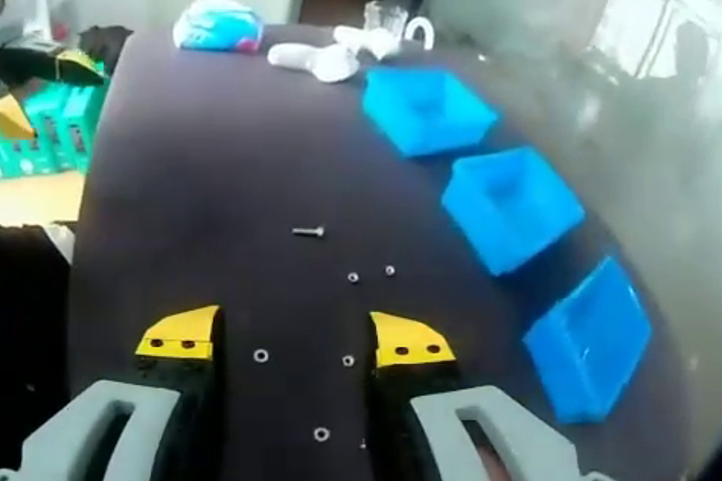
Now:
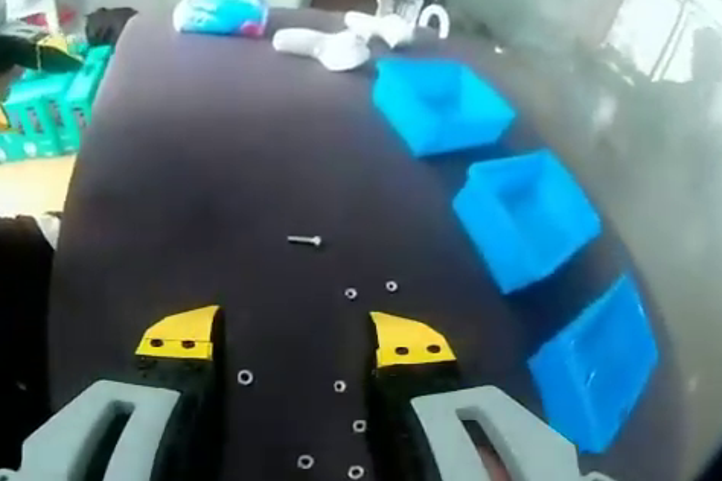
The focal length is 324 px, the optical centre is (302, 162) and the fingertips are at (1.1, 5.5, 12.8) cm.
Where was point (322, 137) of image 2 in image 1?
[317, 143]
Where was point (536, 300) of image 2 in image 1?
[526, 281]
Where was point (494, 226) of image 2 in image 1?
[481, 216]
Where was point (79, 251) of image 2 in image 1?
[96, 255]
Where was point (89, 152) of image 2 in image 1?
[100, 159]
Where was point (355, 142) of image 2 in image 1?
[348, 146]
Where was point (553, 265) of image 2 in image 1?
[539, 247]
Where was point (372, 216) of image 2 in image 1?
[367, 212]
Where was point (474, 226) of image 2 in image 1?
[462, 217]
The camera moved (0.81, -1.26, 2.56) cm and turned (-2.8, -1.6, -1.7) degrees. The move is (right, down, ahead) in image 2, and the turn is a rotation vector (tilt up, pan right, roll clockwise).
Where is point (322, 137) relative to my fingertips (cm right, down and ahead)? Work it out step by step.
In image 1: (317, 143)
Lens distortion: small
With the camera's turn undone = (317, 143) rotated by (2.8, 1.6, 1.7) degrees = (327, 128)
Disparity in y = 128 − 137 = -9 px, too small to triangulate
Depth by eye ≈ 33.2 cm
Right of the camera = (x − centre x) × depth / focal length = (322 − 302) × 33.2 / 324 = 2.0 cm
Down from the camera = (y − centre y) × depth / focal length = (137 − 162) × 33.2 / 324 = -2.6 cm
From the fingertips = (right, down, depth) − fingertips = (2.0, -2.6, 33.2) − (1.1, 5.5, 12.8) = (0.9, -8.1, 20.4) cm
Between the fingers? no
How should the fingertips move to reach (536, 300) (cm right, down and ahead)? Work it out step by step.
In image 1: (526, 281)
Lens distortion: too large to triangulate
Depth by eye ≈ 22.9 cm
Right of the camera ≈ 22.4 cm
Down from the camera ≈ 13.2 cm
From the fingertips = (right, down, depth) − fingertips = (22.4, 13.2, 22.9) − (1.1, 5.5, 12.8) = (21.3, 7.7, 10.1) cm
Between the fingers? no
